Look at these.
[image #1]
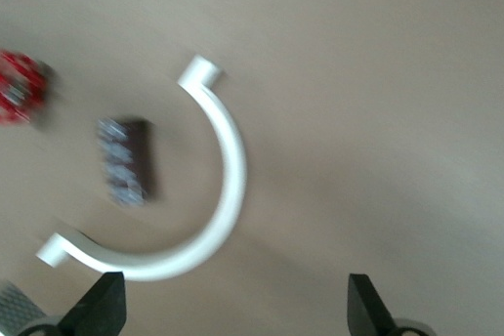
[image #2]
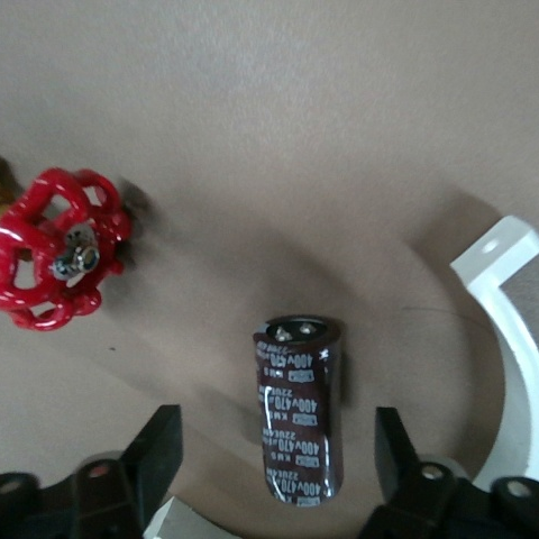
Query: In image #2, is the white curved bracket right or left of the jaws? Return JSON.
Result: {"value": "right"}
